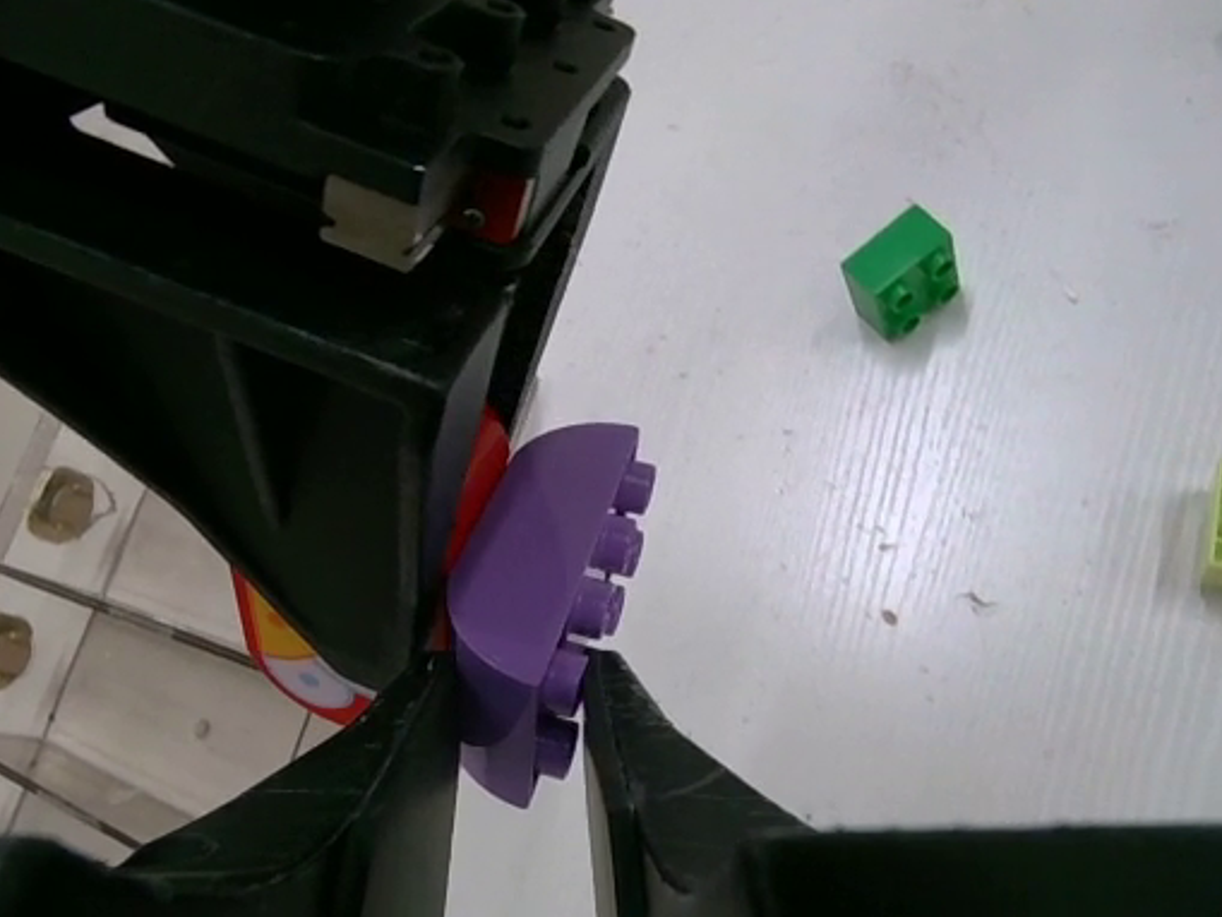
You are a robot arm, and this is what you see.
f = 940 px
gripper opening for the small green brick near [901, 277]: 0.04 meters.
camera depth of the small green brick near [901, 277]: 0.31 meters.
